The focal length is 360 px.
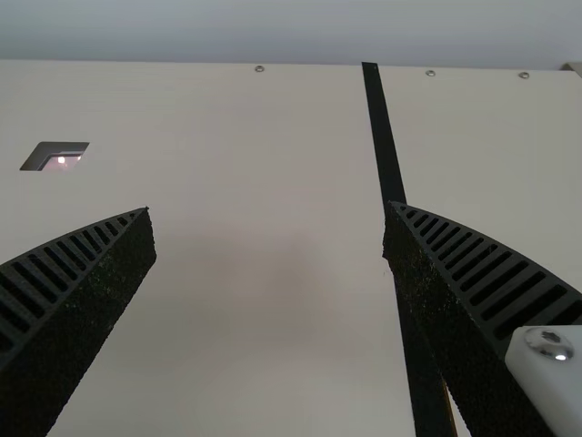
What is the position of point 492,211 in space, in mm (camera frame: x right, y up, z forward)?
(206, 7, 365)

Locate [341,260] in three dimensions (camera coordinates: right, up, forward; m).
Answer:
(0.045, -0.039, 0.328)

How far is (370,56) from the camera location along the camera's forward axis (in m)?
0.576

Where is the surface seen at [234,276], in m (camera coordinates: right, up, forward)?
(-0.051, -0.052, 0.318)

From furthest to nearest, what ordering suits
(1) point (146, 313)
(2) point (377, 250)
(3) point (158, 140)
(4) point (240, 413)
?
1. (3) point (158, 140)
2. (2) point (377, 250)
3. (1) point (146, 313)
4. (4) point (240, 413)

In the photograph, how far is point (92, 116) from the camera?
462mm

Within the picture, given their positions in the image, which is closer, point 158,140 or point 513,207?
point 513,207

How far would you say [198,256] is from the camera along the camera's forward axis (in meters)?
0.331

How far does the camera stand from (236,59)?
585mm

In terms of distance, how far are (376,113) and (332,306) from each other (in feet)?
0.912

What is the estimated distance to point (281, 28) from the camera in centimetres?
55.0

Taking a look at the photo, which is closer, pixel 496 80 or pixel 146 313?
pixel 146 313

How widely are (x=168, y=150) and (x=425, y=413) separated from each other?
36.6 centimetres

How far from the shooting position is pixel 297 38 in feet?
1.835

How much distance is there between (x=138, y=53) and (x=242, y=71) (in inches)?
7.67

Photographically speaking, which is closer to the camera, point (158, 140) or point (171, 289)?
point (171, 289)

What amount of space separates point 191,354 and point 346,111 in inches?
13.60

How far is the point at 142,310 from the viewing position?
29.8cm

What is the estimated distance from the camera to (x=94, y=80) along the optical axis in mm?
515

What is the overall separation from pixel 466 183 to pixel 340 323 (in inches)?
8.62

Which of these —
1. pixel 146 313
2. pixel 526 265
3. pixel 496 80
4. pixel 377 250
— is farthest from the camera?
pixel 496 80

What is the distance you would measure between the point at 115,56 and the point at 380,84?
43.5cm

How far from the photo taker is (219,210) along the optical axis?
0.364m
